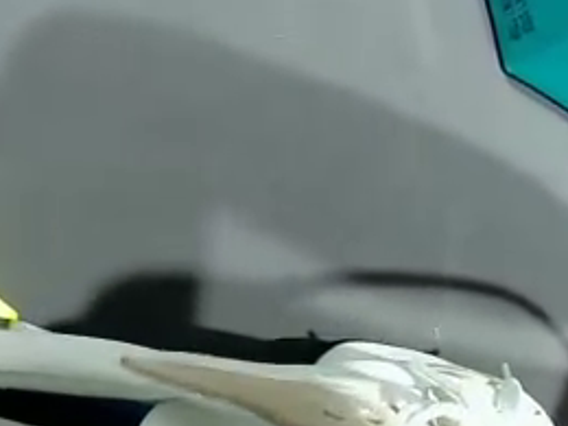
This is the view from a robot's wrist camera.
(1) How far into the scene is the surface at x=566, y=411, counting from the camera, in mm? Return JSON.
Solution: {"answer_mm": 255}
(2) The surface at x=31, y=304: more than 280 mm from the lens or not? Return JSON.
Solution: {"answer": false}
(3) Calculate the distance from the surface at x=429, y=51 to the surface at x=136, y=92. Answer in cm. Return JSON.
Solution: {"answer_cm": 18.5}
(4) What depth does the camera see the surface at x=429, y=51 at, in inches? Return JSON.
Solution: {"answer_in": 11.0}
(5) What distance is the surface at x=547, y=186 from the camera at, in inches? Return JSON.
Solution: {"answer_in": 11.7}
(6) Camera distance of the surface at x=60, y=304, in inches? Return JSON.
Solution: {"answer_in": 6.2}
